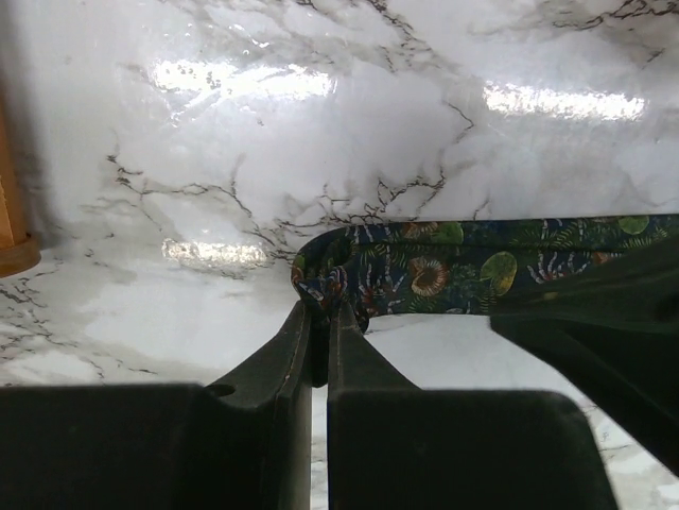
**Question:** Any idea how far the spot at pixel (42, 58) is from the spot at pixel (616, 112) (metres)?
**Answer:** 0.246m

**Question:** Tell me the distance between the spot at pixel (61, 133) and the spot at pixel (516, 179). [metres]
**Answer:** 0.202m

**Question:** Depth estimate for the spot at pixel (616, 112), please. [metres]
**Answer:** 0.185m

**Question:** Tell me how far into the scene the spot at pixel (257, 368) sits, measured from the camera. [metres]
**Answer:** 0.088m

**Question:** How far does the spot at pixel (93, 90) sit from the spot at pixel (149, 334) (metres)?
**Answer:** 0.113m

